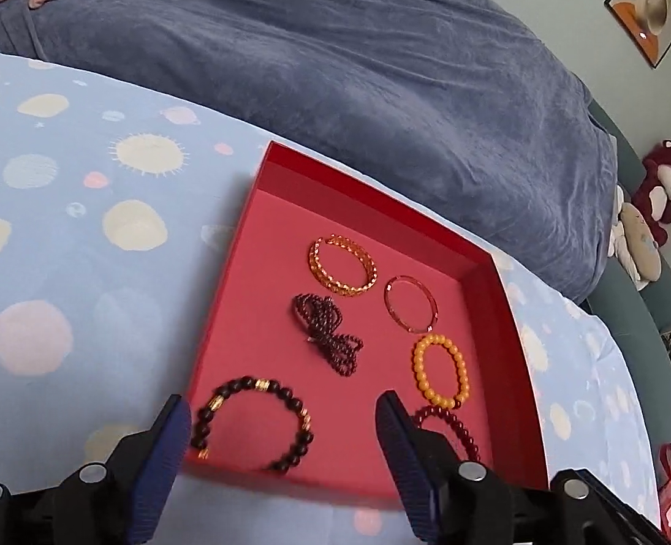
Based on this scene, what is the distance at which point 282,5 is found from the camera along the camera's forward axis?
35.42 inches

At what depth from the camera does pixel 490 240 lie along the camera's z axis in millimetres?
972

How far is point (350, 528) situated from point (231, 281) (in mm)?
168

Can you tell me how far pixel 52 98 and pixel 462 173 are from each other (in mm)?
863

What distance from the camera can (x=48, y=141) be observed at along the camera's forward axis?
0.233 meters

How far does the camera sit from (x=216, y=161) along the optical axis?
315mm

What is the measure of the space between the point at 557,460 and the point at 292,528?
0.294 metres

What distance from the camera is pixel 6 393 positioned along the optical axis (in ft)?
0.401

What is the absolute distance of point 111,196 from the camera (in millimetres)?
232

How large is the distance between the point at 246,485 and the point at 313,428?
0.176ft

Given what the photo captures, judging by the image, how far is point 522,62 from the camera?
1.160m

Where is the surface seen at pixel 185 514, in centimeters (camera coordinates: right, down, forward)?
(-6.6, 11.2, 13.8)

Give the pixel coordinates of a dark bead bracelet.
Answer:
(256, 432)

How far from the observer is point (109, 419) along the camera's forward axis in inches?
5.79

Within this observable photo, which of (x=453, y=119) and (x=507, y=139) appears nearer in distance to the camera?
(x=453, y=119)

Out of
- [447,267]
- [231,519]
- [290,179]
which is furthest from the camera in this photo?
[447,267]

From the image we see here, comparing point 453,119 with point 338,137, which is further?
point 453,119

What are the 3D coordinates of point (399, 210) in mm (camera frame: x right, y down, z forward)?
(57, -54, 328)
